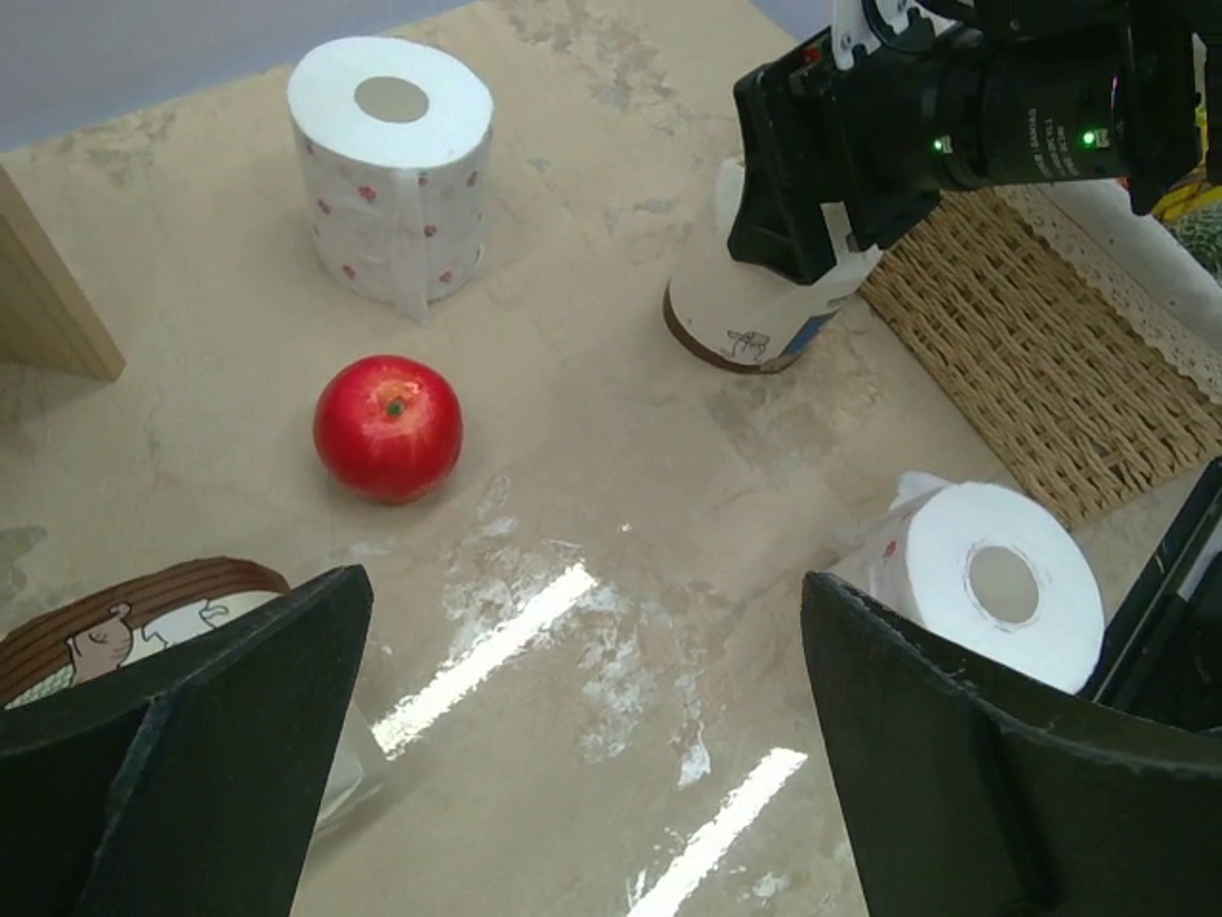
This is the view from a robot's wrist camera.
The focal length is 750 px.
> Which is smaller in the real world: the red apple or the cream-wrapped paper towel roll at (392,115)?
The red apple
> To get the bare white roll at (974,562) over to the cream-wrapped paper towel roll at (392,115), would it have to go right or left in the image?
Left
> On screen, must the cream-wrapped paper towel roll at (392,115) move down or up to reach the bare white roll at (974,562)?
Down
